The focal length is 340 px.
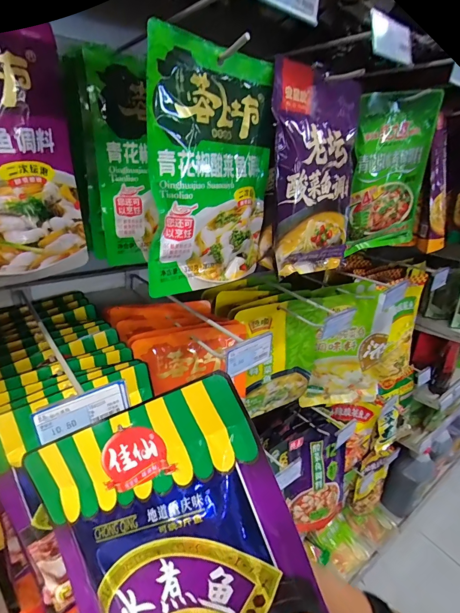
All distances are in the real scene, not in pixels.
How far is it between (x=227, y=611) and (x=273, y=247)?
1.271ft

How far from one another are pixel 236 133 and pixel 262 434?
69.2 centimetres

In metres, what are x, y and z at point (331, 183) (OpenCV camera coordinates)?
(0.150, -0.182, 0.502)

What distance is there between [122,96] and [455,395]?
1366mm

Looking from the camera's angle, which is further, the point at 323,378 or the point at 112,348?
the point at 323,378

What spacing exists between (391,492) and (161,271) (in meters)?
1.492

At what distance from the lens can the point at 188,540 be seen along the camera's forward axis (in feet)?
0.722

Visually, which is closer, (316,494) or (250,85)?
(250,85)

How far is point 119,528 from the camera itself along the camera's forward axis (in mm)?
238

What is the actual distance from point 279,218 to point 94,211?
253mm

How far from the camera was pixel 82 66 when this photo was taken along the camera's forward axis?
39.2cm

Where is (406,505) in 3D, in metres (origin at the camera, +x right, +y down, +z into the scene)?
(0.726, 0.820, 1.400)

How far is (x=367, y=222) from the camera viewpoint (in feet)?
2.096

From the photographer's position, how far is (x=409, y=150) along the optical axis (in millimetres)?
619

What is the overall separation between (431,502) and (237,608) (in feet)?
6.219

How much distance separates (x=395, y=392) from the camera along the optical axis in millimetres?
1141

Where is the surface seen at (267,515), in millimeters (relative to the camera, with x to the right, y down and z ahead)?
(24, 131, 213)

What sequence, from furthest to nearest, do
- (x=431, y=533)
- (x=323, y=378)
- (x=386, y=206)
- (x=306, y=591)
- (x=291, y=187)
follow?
(x=431, y=533) → (x=323, y=378) → (x=386, y=206) → (x=291, y=187) → (x=306, y=591)

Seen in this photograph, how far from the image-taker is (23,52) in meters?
0.325

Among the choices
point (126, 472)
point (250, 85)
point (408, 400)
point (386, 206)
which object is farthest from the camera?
point (408, 400)

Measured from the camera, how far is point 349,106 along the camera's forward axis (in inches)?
20.29

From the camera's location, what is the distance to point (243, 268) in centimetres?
47.8

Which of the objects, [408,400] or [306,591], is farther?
[408,400]
